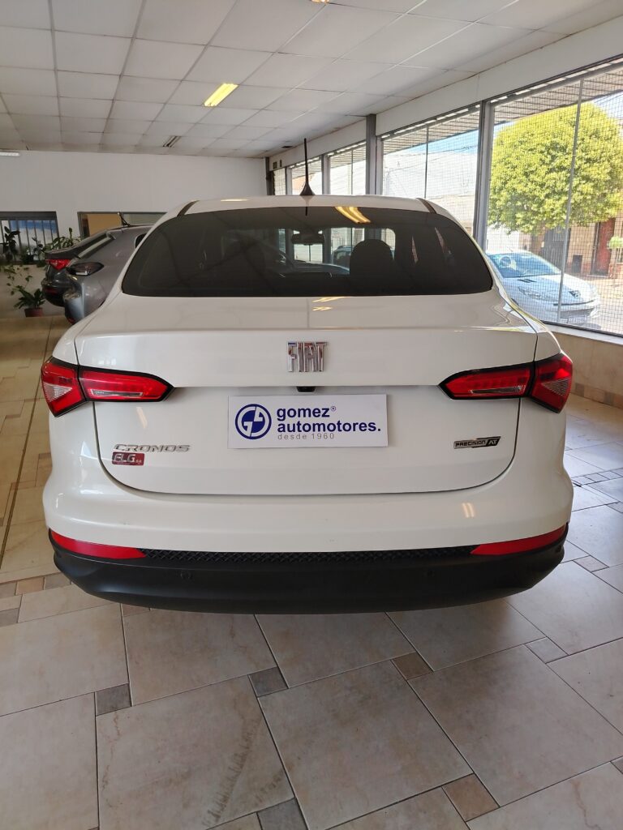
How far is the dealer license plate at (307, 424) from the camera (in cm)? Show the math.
Endpoints: (227, 422), (387, 420)
True span ≈ 40.2 cm
Span in pixels = √((387 − 227)² + (422 − 420)²) = 160 px
Focal length ≈ 580 px
Distance from the camera = focal length × true span ÷ span in pixels = 580 × 40.2 ÷ 160 = 145.7 cm
